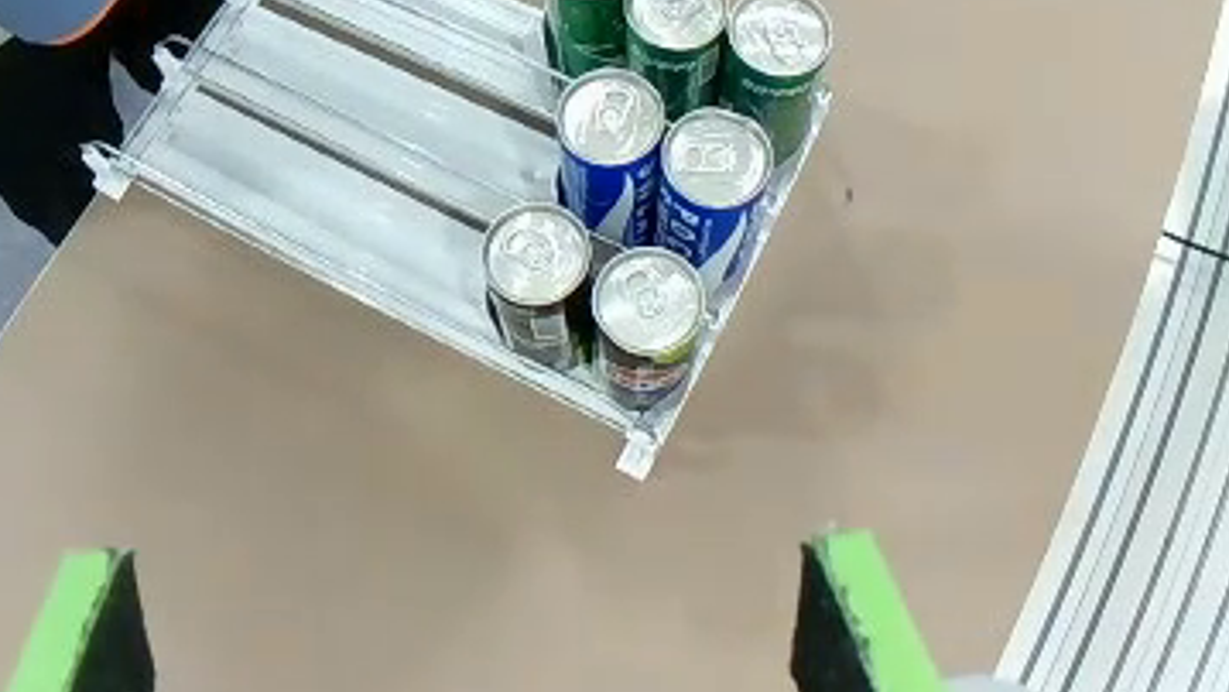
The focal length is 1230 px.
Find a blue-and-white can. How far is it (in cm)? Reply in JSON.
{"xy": [717, 162], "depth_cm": 56.1}
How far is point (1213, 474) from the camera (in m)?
0.725
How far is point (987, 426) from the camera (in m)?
0.633
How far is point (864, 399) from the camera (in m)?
0.648
